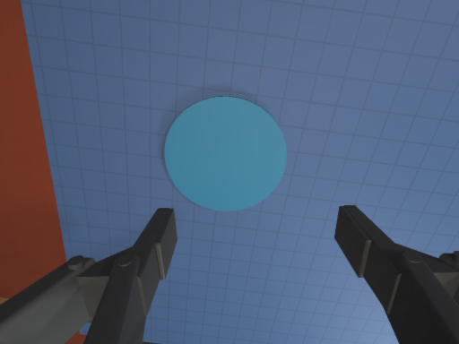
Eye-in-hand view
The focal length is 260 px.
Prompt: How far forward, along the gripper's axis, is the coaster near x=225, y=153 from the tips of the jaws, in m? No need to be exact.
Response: 0.10 m

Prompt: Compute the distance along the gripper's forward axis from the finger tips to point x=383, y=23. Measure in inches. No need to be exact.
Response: 4 in

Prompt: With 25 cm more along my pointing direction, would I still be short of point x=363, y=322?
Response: no

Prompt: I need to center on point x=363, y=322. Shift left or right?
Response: right

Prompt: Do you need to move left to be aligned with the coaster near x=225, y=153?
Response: yes

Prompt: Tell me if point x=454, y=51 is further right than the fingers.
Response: yes

